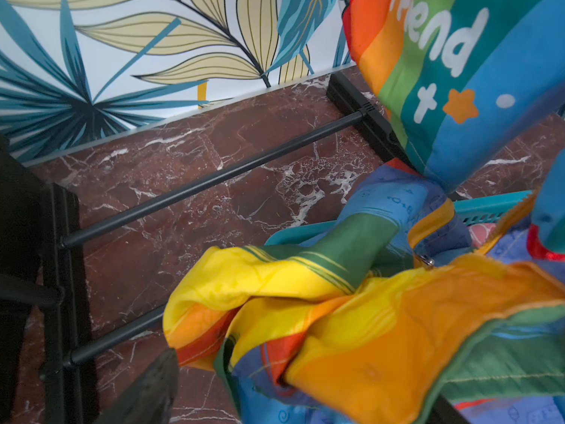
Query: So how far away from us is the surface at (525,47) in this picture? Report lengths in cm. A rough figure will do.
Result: Maybe 11 centimetres.
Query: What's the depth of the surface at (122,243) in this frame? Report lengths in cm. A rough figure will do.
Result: 40 centimetres.
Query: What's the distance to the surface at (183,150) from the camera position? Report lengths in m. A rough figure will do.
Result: 0.48 metres from the camera.
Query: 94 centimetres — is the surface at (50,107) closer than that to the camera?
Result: Yep.
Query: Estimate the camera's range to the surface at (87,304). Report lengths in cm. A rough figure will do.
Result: 35 centimetres from the camera.
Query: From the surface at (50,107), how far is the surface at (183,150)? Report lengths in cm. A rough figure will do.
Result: Straight line: 24 centimetres.
